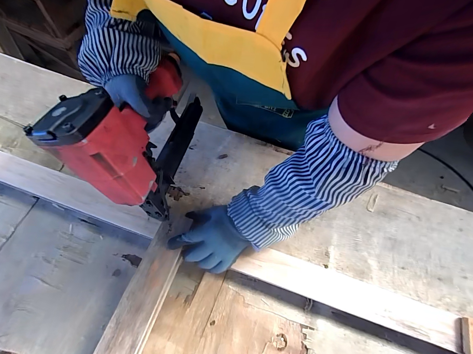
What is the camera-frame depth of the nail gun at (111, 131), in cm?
39.0
